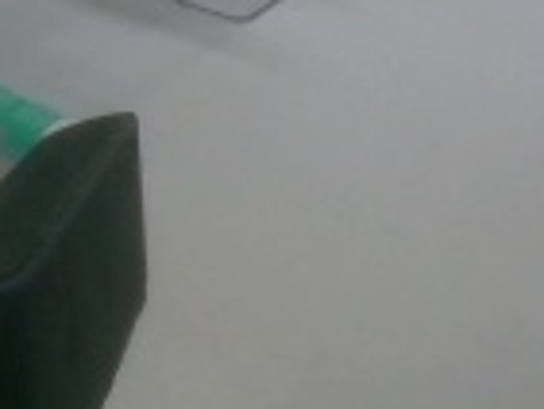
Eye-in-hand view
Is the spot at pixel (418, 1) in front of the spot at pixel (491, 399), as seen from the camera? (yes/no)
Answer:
No
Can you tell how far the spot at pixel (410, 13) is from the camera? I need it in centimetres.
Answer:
38 cm
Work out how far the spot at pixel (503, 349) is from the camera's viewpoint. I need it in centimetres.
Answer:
24 cm
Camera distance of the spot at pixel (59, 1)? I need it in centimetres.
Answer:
44 cm
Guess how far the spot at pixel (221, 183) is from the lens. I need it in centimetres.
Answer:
31 cm
